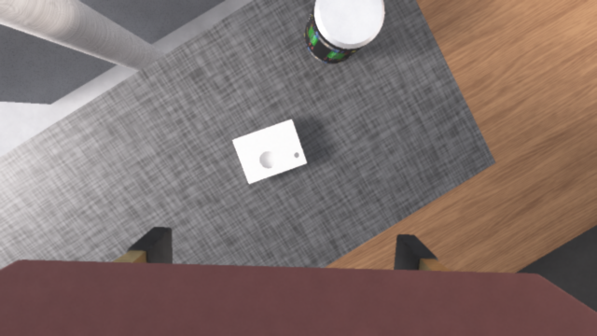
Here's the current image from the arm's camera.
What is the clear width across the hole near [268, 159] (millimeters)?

24

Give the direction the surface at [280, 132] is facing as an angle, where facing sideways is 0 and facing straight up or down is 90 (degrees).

90

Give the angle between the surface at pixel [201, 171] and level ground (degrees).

0

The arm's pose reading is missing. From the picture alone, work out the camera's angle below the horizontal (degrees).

80

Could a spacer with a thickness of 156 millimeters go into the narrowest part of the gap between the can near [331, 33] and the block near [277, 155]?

nope

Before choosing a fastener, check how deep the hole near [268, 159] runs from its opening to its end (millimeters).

9

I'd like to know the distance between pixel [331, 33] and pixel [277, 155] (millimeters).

168

